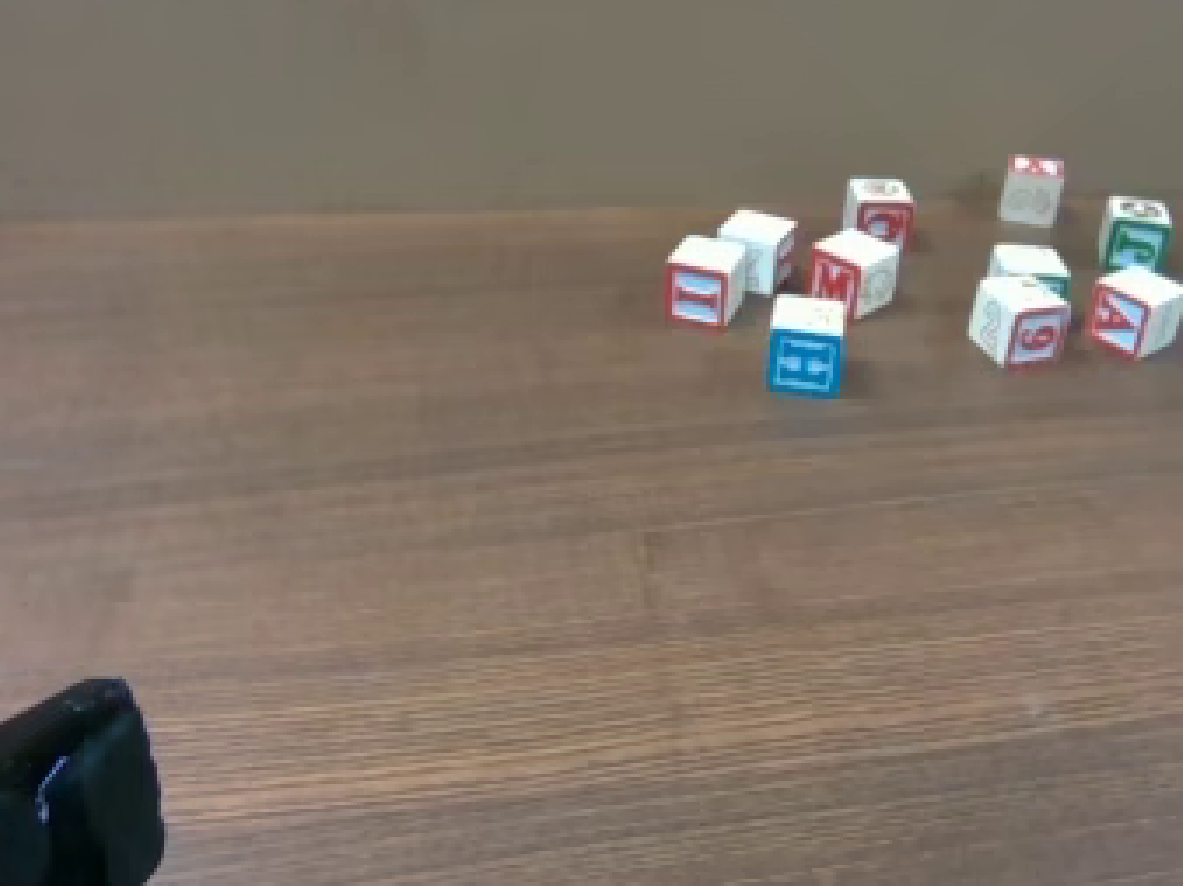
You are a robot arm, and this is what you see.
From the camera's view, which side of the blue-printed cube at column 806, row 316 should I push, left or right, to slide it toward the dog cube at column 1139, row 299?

left

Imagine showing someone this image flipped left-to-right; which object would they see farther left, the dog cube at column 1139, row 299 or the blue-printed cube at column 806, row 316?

the dog cube

